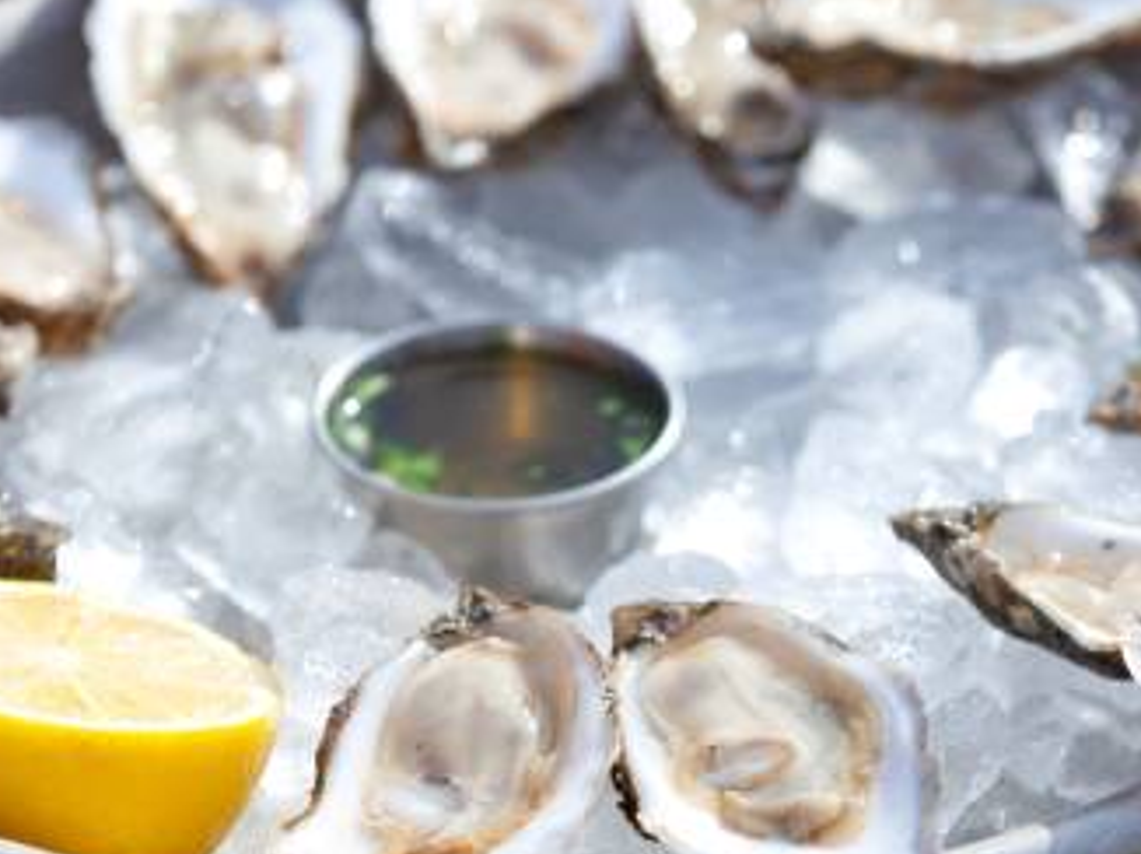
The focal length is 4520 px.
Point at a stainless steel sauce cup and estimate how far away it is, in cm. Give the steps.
Pixel: (512, 523)
Edge pixels: (320, 390), (638, 526)
Apparent size = √((638 - 320)² + (526 - 390)²) = 346 px
Real size ≈ 5.9 cm
Depth = focal length × real size / apparent size = 4520 × 5.9 / 346 = 77.1 cm
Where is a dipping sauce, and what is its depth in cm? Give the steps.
Pixel: (498, 418)
Edge pixels: (327, 425), (666, 414)
Apparent size = √((666 - 327)² + (425 - 414)²) = 339 px
Real size ≈ 6.0 cm
Depth = focal length × real size / apparent size = 4520 × 6.0 / 339 = 80.0 cm
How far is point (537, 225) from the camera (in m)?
0.864
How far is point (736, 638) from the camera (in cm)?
68.7
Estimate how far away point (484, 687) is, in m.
0.682
